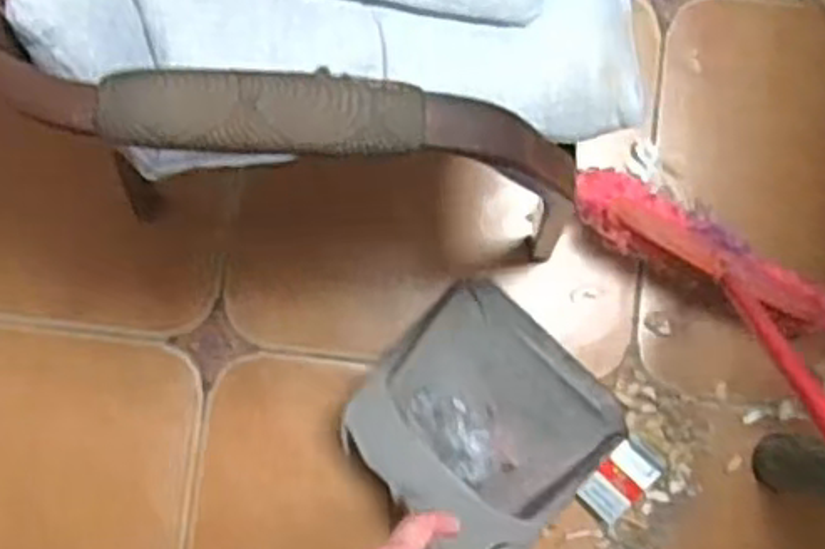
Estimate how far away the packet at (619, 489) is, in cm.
117.5
